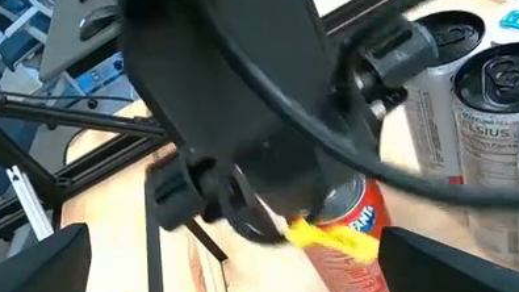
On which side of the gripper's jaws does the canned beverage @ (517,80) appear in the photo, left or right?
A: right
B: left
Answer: A
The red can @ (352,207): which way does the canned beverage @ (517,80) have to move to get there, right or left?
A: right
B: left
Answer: B
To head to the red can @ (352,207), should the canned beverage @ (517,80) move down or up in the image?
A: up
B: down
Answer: B
